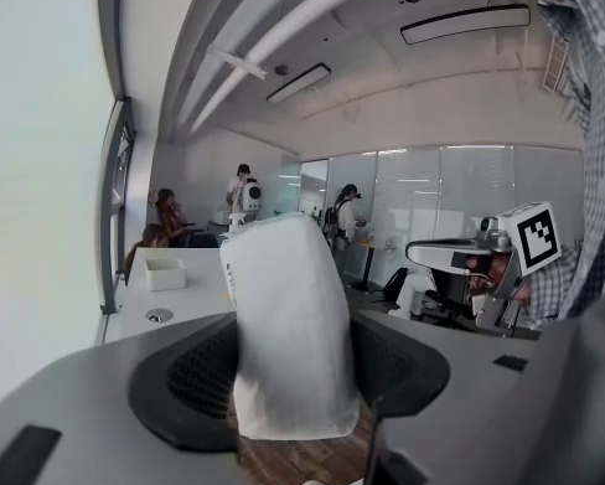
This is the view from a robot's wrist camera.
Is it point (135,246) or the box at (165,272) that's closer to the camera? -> box at (165,272)
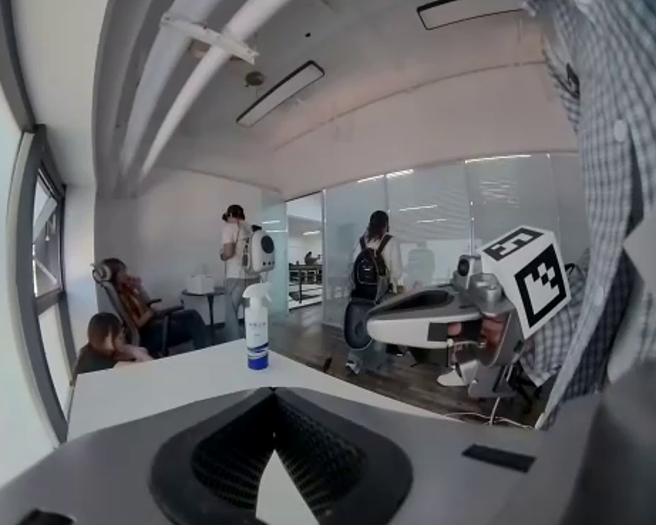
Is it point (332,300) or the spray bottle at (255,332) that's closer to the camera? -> spray bottle at (255,332)
